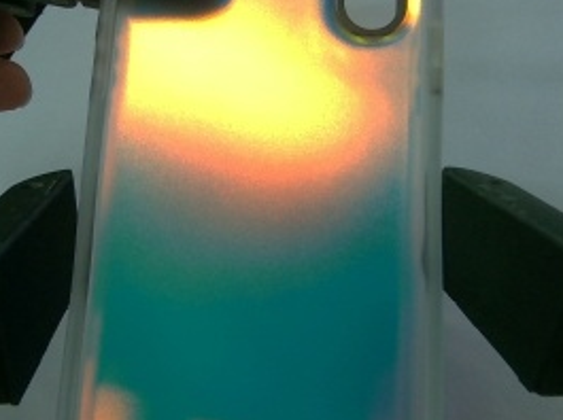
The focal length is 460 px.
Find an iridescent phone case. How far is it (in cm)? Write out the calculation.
Location: (251, 342)
Endpoints: (81, 205), (436, 205)
Apparent size = 436 - 81 = 355 px
True size: about 6.5 cm
Depth = focal length * true size / apparent size = 460 * 6.5 / 355 = 8.4 cm
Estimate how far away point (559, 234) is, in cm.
6.9
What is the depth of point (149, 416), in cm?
8.0
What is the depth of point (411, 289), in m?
0.081
